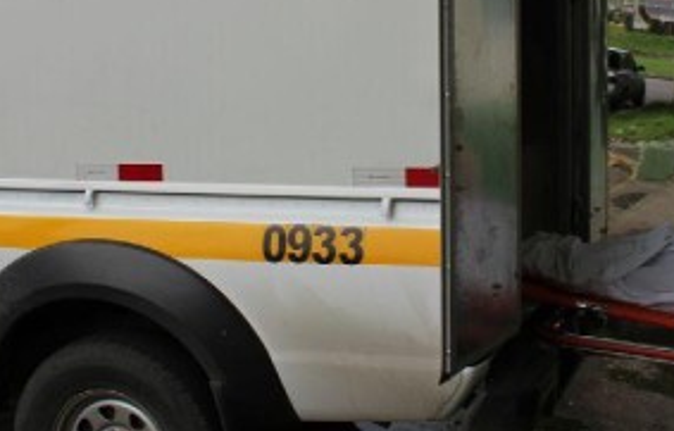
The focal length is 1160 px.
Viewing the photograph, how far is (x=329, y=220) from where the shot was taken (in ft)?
11.8

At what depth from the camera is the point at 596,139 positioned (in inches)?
204

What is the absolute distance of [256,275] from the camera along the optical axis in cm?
368

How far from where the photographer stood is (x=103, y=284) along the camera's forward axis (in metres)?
3.81

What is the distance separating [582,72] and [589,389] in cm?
187

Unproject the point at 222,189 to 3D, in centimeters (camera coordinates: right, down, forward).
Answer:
(-37, -9, 374)

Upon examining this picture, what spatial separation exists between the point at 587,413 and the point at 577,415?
0.23 ft

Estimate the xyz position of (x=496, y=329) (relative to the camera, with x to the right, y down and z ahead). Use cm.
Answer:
(52, 37, 383)

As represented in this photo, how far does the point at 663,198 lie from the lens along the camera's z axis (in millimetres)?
12221

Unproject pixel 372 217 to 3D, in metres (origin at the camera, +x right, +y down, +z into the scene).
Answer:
(0.11, 0.01, 3.53)

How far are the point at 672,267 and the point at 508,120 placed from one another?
2.99 feet

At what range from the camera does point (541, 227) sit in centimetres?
508

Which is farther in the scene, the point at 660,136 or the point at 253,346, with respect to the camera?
the point at 660,136

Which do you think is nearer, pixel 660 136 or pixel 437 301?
pixel 437 301

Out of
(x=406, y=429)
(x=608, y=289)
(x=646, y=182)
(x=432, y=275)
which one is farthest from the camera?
(x=646, y=182)

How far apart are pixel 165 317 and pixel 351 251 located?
654mm

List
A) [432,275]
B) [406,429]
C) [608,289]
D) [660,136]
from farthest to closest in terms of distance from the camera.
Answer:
[660,136]
[406,429]
[608,289]
[432,275]

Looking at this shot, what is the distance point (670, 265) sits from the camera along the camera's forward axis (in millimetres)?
4263

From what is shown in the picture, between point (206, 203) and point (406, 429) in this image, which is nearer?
point (206, 203)

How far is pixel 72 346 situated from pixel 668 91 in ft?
104

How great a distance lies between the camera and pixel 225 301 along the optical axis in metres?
3.74

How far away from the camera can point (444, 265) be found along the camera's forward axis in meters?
3.45

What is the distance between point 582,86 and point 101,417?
2.43m
